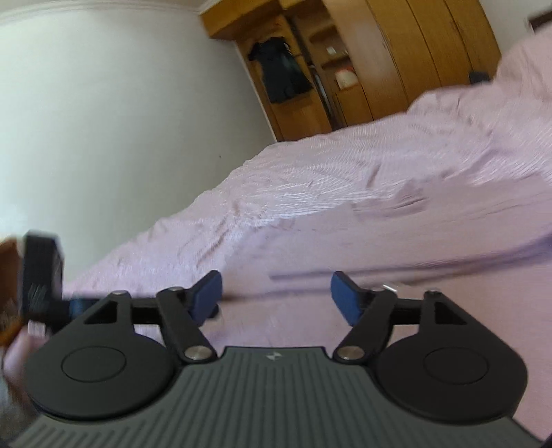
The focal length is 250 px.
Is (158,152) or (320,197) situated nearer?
(320,197)

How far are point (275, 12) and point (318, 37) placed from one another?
0.752 meters

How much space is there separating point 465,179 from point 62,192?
7.103ft

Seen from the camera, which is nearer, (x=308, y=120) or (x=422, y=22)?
(x=422, y=22)

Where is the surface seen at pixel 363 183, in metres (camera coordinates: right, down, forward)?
(0.176, -0.074, 0.505)

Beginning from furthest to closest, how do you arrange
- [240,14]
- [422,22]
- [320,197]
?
[240,14], [422,22], [320,197]

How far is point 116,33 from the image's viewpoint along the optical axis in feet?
5.663

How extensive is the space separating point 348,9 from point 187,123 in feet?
7.413

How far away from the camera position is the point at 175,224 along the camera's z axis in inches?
29.07

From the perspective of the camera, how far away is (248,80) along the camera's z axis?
366.2 cm

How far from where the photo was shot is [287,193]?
636 mm

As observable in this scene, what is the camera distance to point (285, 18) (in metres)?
2.818

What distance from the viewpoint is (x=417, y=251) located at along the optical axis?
0.783 feet

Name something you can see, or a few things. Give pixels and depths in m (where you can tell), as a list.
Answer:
- garment (397, 255): 0.249 m
- white wall (120, 120): 1.869 m
- small button (387, 286)

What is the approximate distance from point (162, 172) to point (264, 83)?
2195 mm

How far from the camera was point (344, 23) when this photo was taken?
2.198 meters

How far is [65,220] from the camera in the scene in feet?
4.583

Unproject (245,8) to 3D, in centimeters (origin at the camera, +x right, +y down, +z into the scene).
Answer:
(-44.0, -284.8, 257.7)
